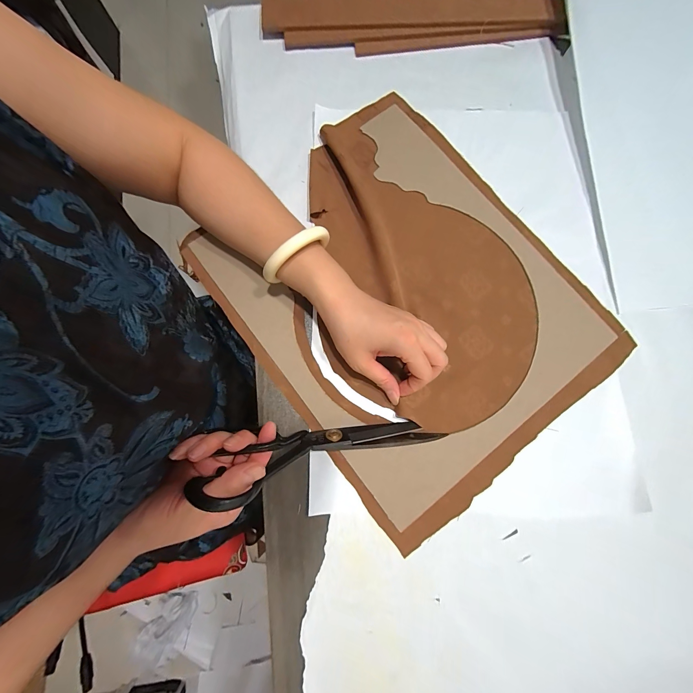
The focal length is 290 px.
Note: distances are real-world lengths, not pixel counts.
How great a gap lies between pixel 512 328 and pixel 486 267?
0.259ft

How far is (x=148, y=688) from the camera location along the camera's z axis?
0.894m

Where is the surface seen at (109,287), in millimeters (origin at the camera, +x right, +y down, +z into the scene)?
(-166, -41, 204)

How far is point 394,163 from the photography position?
375 millimetres

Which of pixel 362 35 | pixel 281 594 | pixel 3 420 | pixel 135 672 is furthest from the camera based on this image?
pixel 135 672

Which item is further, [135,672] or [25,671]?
[135,672]

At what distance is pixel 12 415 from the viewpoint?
14.1cm

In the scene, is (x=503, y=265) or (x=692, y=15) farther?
(x=692, y=15)

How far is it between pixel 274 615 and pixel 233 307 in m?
0.317

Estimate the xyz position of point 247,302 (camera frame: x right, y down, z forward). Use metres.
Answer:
(-0.114, -0.051, 0.339)

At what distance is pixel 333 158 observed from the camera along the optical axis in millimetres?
369

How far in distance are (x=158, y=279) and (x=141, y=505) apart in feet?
0.583

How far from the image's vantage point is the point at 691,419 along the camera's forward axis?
1.086 feet

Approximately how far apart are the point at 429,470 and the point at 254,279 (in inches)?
11.35

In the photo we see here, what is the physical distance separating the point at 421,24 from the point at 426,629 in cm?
71.4

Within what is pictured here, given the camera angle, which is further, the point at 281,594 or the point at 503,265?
the point at 503,265

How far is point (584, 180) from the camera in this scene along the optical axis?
38.0cm

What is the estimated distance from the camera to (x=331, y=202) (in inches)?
14.19

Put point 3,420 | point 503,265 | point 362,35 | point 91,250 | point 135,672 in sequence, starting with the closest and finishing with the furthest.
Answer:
point 3,420
point 91,250
point 503,265
point 362,35
point 135,672

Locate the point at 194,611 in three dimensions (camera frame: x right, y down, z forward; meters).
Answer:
(-0.470, 0.817, 0.904)

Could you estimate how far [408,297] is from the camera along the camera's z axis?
34.5cm

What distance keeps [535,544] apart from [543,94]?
0.557 metres

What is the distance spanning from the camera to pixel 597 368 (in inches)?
13.13
